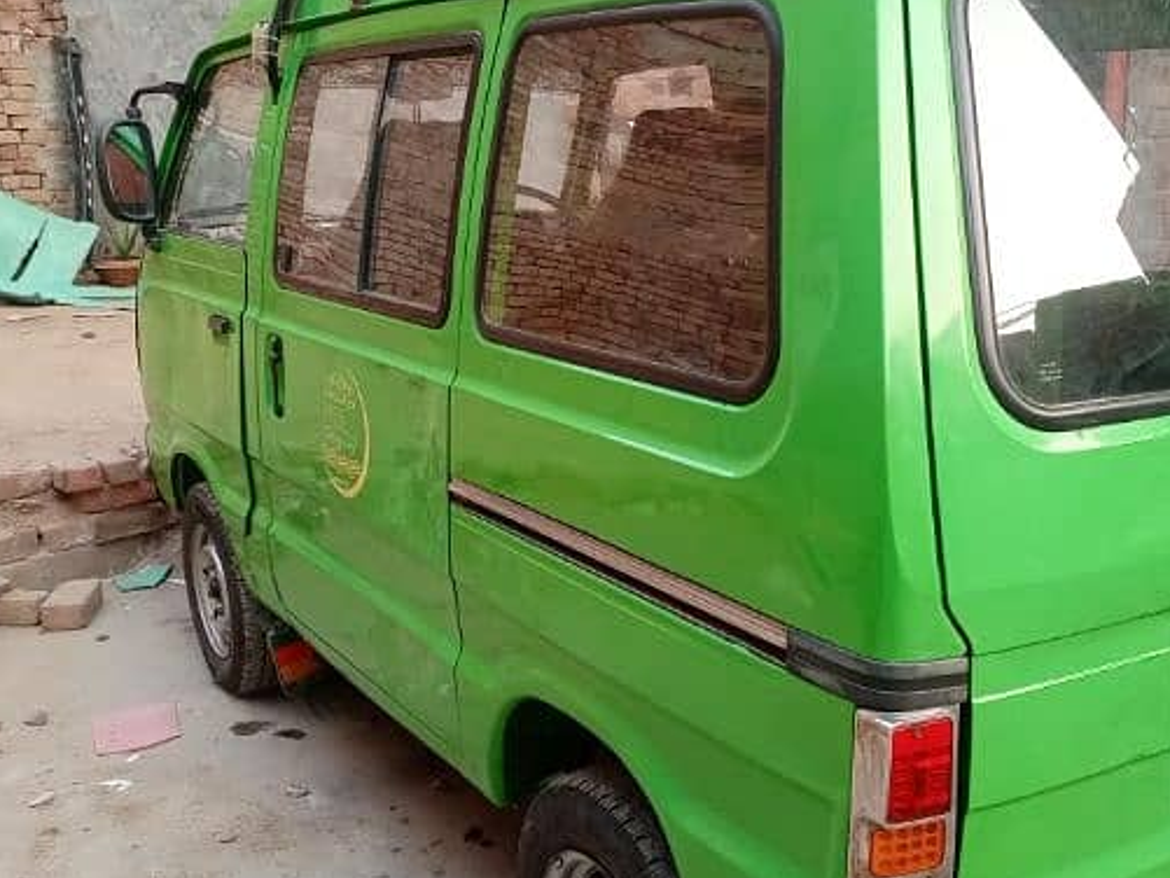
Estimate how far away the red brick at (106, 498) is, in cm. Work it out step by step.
Opposite edges: (71, 505), (154, 489)
True size ≈ 33.5 cm
Apparent size = sqrt((154 - 71)^2 + (505 - 489)^2) = 85 px
Focal length ≈ 1320 px
Depth = focal length * true size / apparent size = 1320 * 33.5 / 85 = 520.2 cm
